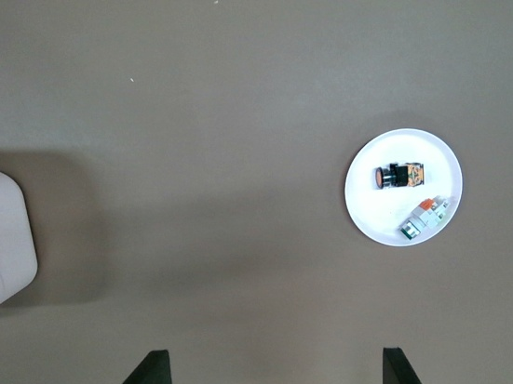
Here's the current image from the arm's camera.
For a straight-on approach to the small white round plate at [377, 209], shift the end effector 0.140 meters to the right and 0.035 meters up.
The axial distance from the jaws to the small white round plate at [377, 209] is 0.424 meters.
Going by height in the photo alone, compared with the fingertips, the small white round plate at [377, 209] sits higher.
